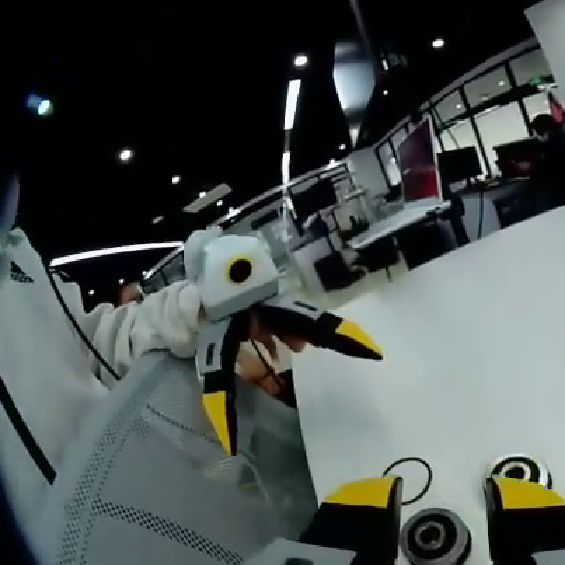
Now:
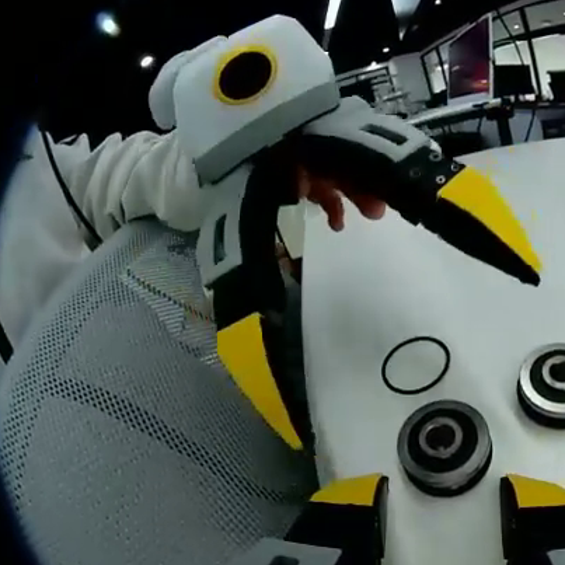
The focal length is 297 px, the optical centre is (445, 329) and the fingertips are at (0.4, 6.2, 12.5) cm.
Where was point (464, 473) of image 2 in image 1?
[450, 557]
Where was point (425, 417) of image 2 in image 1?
[417, 521]
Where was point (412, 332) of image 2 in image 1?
[399, 454]
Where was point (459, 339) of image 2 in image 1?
[437, 454]
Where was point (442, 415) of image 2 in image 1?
[429, 520]
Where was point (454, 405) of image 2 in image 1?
[438, 511]
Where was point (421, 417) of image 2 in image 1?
[414, 522]
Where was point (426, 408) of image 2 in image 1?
[418, 515]
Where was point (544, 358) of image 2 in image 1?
[501, 465]
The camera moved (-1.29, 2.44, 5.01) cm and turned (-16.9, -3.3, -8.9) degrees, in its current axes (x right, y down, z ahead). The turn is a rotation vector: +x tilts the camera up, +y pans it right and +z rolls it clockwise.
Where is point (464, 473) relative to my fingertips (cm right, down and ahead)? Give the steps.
Same point in image 1: (450, 557)
Lens distortion: too large to triangulate
Estimated depth ≈ 11.2 cm
Right of the camera ≈ 0.8 cm
Down from the camera ≈ 5.9 cm
Offset = (right, down, depth) - fingertips = (0.8, 5.9, 11.2) - (0.4, 6.2, 12.5) = (0.4, -0.3, -1.3) cm
If I closed now, would that point be between the fingertips? yes
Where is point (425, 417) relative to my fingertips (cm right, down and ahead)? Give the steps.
Same point in image 1: (417, 521)
Lens distortion: too large to triangulate
Estimated depth ≈ 13.4 cm
Right of the camera = (x - centre x) * depth / focal length = (425 - 445) * 13.4 / 297 = -0.9 cm
Down from the camera = (y - centre y) * depth / focal length = (417 - 329) * 13.4 / 297 = 4.0 cm
Offset = (right, down, depth) - fingertips = (-0.9, 4.0, 13.4) - (0.4, 6.2, 12.5) = (-1.3, -2.2, 0.9) cm
If I closed now, would that point be between the fingertips? no
